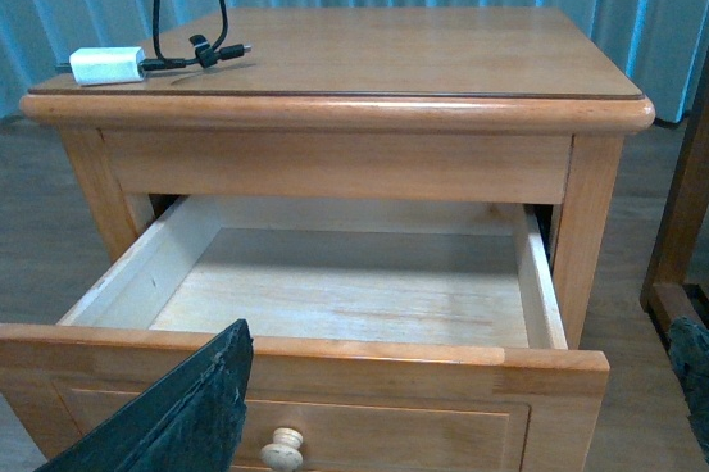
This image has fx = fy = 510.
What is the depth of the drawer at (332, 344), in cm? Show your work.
Actual span ~ 33.5 cm
Edges: (31, 325), (606, 362)
Span in pixels = sqrt((606 - 31)**2 + (362 - 325)**2) = 576 px
Distance from the camera = focal length * actual span / span in pixels = 510 * 33.5 / 576 = 29.7 cm
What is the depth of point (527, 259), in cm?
44.3
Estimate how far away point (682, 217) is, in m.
0.79
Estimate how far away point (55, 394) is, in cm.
31.8
